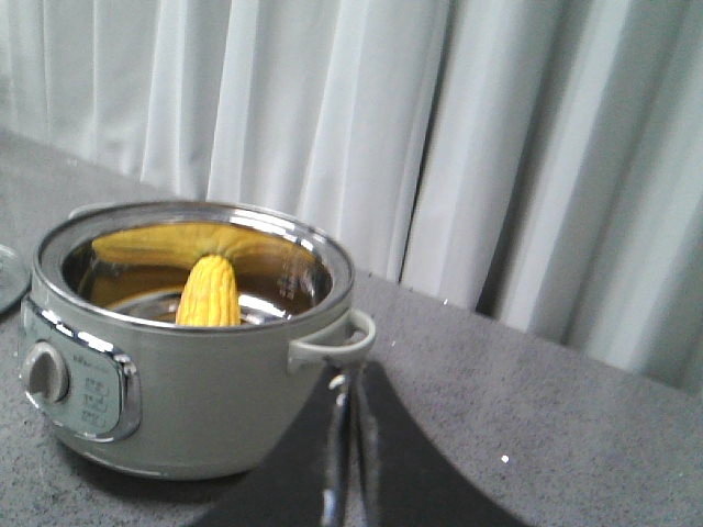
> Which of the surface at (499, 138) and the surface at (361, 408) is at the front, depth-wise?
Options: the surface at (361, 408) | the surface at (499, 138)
the surface at (361, 408)
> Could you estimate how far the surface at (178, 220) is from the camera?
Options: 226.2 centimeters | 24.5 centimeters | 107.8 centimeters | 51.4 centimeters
51.4 centimeters
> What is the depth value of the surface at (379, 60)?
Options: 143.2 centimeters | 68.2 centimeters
68.2 centimeters
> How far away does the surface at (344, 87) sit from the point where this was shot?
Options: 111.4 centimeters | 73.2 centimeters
73.2 centimeters
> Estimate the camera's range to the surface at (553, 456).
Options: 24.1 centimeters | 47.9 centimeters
47.9 centimeters
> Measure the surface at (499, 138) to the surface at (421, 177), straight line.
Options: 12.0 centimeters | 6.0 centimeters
12.0 centimeters
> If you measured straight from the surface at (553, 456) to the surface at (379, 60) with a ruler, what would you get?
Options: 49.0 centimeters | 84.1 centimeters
49.0 centimeters
